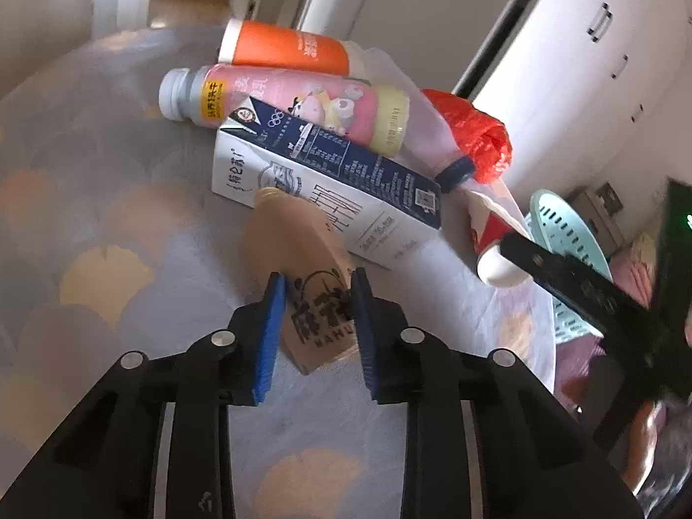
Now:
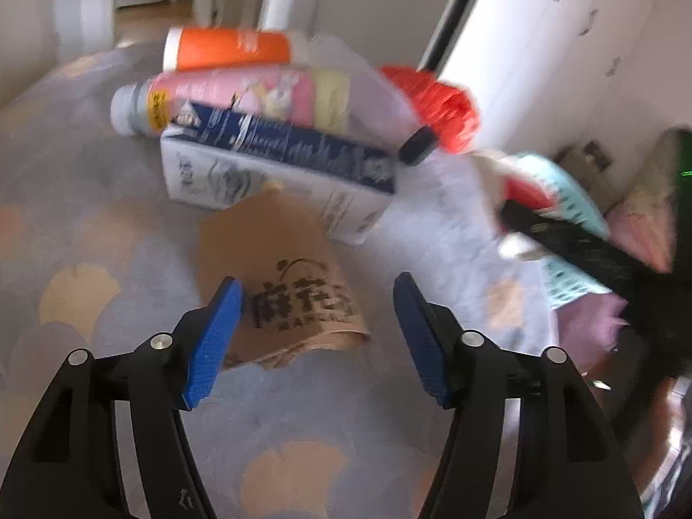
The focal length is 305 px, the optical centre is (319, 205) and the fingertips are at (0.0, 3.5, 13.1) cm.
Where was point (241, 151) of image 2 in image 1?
[299, 158]
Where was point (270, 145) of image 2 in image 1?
[327, 158]
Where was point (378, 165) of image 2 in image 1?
[427, 196]
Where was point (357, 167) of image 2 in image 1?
[407, 195]
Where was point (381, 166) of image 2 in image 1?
[430, 197]
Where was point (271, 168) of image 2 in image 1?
[325, 181]
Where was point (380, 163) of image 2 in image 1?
[429, 193]
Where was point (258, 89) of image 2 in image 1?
[321, 97]
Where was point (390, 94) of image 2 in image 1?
[436, 119]
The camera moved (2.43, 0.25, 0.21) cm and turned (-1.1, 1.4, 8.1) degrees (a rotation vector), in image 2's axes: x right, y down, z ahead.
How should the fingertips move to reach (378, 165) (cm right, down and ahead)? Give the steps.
Match in image 1: (427, 196)
Lens distortion: too large to triangulate
Depth ≈ 17.6 cm
Right of the camera = (x - centre x) * depth / focal length = (378 - 319) * 17.6 / 305 = 3.4 cm
Down from the camera = (y - centre y) * depth / focal length = (165 - 205) * 17.6 / 305 = -2.3 cm
From the fingertips = (right, down, depth) - fingertips = (3.4, -2.3, 17.6) - (0.0, 3.5, 13.1) = (3.4, -5.8, 4.5) cm
Between the fingers? no
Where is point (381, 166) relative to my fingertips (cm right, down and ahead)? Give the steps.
Match in image 1: (430, 197)
Lens distortion: too large to triangulate
Depth ≈ 17.7 cm
Right of the camera = (x - centre x) * depth / focal length = (381 - 319) * 17.7 / 305 = 3.6 cm
Down from the camera = (y - centre y) * depth / focal length = (166 - 205) * 17.7 / 305 = -2.3 cm
From the fingertips = (right, down, depth) - fingertips = (3.6, -2.3, 17.7) - (0.0, 3.5, 13.1) = (3.6, -5.8, 4.6) cm
Between the fingers? no
